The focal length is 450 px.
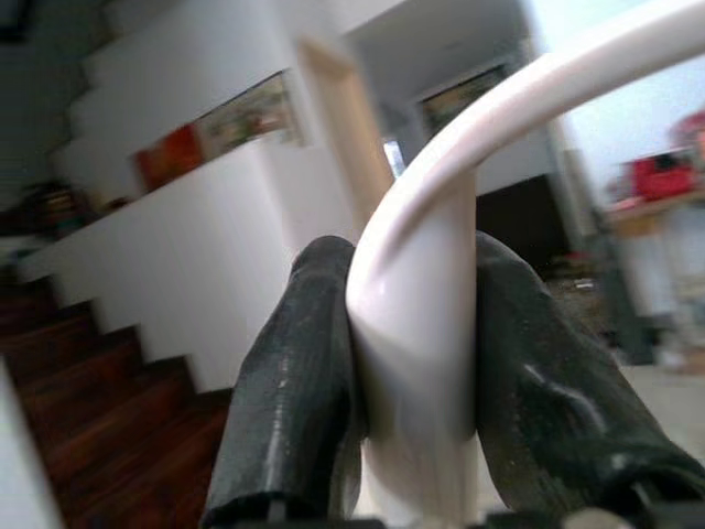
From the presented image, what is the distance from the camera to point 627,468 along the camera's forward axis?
64 mm

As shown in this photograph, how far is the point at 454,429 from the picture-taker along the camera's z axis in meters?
0.071

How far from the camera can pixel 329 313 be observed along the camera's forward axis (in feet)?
0.210

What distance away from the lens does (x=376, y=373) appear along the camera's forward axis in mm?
68

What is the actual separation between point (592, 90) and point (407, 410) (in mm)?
55

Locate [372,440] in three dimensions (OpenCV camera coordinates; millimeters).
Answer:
(3, 30, 74)

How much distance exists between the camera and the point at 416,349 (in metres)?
0.065

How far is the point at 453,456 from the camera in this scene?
73 millimetres

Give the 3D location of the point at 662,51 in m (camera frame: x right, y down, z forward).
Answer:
(0.043, -0.029, 0.062)

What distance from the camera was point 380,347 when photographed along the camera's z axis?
0.066m

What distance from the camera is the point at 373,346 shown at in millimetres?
67

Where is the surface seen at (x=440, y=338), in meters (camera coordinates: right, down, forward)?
(0.013, 0.012, 0.065)

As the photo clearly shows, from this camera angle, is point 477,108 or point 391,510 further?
point 391,510

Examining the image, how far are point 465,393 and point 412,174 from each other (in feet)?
0.116

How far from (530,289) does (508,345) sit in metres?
0.011

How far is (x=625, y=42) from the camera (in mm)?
62

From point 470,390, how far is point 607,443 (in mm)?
21
